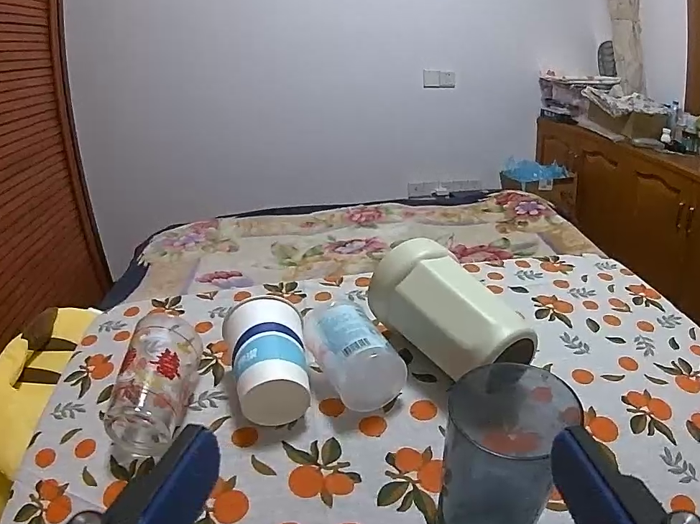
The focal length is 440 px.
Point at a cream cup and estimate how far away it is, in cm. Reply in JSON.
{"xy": [452, 316], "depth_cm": 32.6}
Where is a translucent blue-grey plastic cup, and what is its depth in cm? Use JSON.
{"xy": [496, 467], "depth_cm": 18.2}
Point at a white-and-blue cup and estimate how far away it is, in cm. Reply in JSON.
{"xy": [266, 359], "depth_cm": 30.2}
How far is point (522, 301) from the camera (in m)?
0.471
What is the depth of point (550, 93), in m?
2.089
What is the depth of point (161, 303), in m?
0.468
